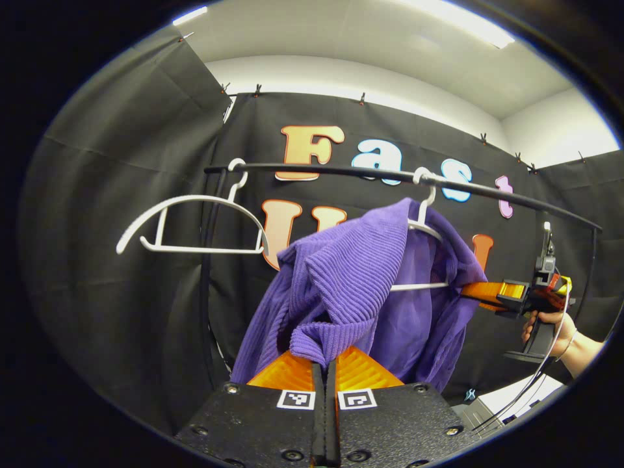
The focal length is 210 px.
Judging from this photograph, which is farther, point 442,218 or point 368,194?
point 368,194

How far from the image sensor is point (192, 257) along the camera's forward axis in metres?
0.71

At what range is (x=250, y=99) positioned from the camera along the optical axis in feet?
2.75

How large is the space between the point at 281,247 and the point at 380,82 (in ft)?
3.83

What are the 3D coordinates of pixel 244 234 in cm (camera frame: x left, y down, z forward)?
(27.8, 0.1, 82.7)

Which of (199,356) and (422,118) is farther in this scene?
(422,118)

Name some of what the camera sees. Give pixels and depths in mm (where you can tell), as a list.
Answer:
- black rail (496, 195): 218 mm
- white hanger (425, 227)
- empty hanger (192, 224)

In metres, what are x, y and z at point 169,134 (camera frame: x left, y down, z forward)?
(0.527, -0.407, 0.538)

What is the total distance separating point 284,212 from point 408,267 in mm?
586

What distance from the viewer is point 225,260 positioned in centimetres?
79.5

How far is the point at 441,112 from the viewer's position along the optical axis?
2.576ft

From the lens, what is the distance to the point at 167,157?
0.56m

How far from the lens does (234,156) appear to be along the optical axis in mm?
811

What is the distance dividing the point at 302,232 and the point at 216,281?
0.43 m

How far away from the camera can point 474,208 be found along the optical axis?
0.71 metres

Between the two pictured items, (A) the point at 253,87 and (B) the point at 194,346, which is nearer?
(B) the point at 194,346

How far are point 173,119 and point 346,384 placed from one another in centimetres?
90.6

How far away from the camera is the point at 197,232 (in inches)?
29.24
